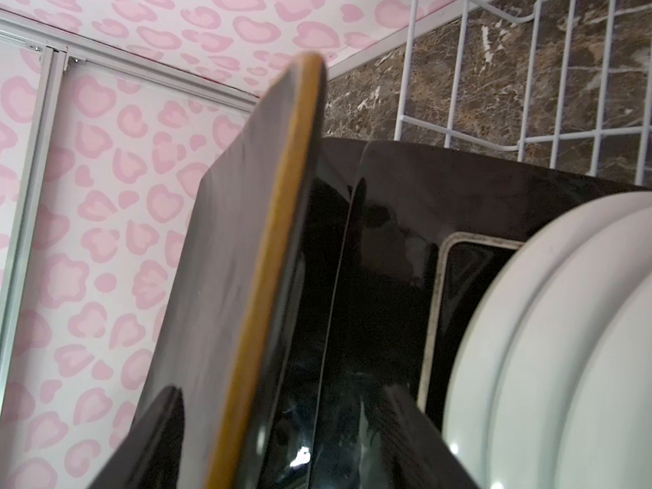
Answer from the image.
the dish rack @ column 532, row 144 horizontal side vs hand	right
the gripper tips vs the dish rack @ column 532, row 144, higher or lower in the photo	lower
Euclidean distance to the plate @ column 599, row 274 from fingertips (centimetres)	13
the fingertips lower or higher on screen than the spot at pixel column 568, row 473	higher
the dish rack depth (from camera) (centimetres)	32
